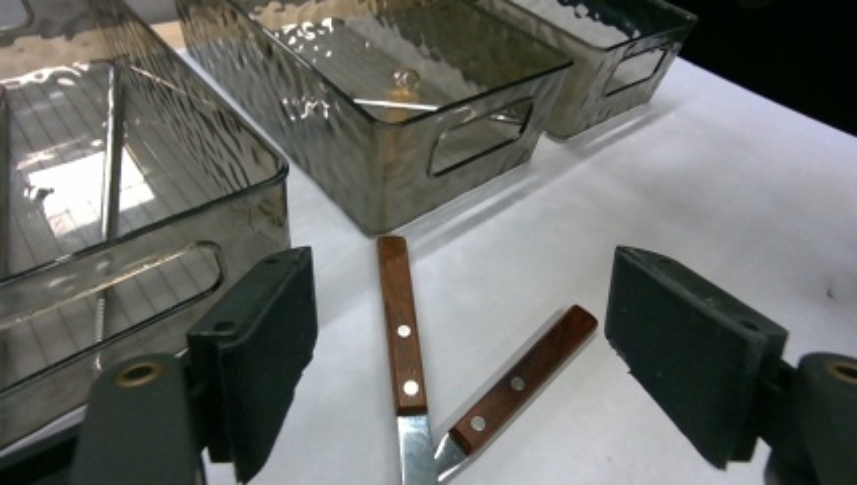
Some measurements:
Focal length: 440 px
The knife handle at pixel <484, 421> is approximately 0.5 inches in width.
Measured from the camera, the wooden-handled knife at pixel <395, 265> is 8.9 inches away.
